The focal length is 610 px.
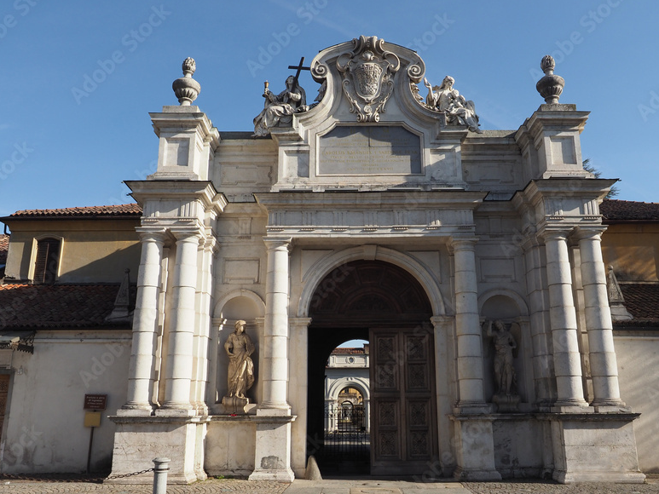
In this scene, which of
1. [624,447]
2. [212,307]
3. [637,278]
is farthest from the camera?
[637,278]

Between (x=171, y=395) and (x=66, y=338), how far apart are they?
4596mm

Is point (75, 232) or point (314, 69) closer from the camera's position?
point (314, 69)

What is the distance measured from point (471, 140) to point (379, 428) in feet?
26.7

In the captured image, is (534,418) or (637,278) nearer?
(534,418)

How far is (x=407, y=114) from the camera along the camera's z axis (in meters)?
16.5

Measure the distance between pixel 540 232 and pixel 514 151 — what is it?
291 centimetres

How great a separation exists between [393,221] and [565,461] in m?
6.79

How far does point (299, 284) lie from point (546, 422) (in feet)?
22.5

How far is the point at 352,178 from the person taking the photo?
16.2 metres

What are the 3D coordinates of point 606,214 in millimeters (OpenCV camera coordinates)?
(9560, -1136, 20848)

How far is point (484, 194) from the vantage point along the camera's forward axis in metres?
15.5

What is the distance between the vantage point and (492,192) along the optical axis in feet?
54.2

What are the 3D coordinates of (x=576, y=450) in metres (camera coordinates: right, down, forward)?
(5.48, 4.52, 13.51)

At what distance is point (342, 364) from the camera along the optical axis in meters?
43.8

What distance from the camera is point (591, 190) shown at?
14865 millimetres

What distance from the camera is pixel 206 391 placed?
50.5ft

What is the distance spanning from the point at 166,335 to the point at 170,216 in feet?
9.51

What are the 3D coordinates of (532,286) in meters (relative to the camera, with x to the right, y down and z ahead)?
(5.17, 1.01, 15.48)

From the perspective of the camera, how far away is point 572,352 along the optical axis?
14213 mm

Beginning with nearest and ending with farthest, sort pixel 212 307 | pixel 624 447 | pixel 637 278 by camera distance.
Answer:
1. pixel 624 447
2. pixel 212 307
3. pixel 637 278

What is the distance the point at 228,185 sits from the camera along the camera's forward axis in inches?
662

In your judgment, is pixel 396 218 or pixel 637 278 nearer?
pixel 396 218
